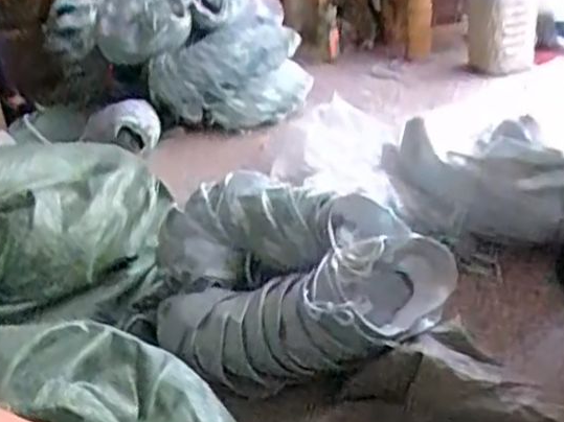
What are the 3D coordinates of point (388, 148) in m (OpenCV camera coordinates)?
(0.249, -0.145, 1.706)

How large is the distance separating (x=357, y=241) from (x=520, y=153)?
1.288 ft

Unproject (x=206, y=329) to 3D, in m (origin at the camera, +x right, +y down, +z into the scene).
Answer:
(-0.124, 0.196, 1.191)

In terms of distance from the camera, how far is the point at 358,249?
1143mm

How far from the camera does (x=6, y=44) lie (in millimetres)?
2384

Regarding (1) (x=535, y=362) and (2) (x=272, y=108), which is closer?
(1) (x=535, y=362)

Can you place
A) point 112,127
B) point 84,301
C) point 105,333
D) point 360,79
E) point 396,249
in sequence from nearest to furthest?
point 105,333 → point 396,249 → point 84,301 → point 112,127 → point 360,79

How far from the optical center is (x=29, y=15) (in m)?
2.394

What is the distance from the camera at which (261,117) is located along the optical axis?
2121 millimetres

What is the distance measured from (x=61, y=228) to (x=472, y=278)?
763mm

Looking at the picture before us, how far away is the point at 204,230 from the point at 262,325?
7.42 inches

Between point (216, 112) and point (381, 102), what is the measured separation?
1.753 feet

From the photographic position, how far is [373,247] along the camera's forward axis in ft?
3.711

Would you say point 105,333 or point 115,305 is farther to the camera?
point 115,305

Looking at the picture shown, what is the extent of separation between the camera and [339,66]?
2547mm

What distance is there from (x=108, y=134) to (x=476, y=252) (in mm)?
1106

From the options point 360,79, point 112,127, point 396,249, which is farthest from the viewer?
point 360,79

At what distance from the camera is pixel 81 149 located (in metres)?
1.541

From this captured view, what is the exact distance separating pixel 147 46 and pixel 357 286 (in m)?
1.275

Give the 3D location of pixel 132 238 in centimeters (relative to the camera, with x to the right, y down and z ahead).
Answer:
(-28.3, 5.2, 136.3)

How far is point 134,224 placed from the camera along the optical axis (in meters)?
1.393

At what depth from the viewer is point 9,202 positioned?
1265 millimetres

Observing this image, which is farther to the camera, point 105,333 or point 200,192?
point 200,192
